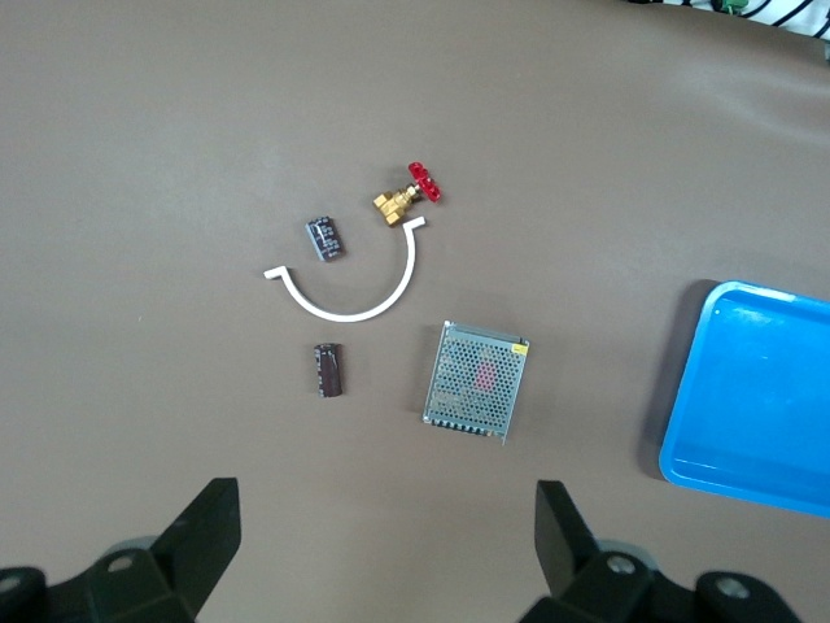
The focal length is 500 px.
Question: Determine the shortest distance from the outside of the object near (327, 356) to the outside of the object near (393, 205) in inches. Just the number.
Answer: 6.1

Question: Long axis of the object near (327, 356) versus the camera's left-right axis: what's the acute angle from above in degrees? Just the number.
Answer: 86

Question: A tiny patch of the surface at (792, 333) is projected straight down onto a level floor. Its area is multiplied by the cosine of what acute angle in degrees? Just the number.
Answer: 0

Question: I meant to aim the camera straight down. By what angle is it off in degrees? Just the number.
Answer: 6

